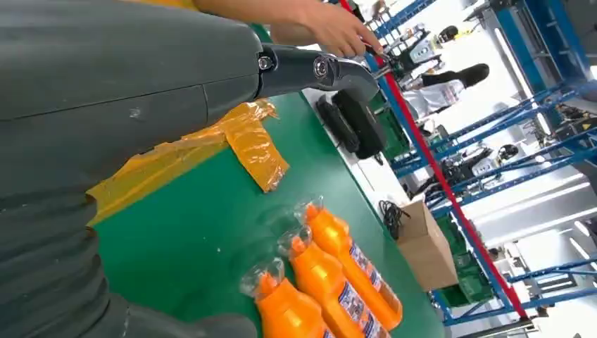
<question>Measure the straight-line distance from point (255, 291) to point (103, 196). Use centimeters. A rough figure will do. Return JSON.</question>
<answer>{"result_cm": 19}</answer>
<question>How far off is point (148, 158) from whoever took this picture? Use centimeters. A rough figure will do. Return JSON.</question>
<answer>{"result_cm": 35}</answer>
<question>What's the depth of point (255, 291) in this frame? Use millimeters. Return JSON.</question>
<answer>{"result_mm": 358}</answer>
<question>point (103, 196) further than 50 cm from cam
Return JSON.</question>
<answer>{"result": false}</answer>
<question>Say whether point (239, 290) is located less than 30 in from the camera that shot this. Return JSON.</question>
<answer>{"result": true}</answer>
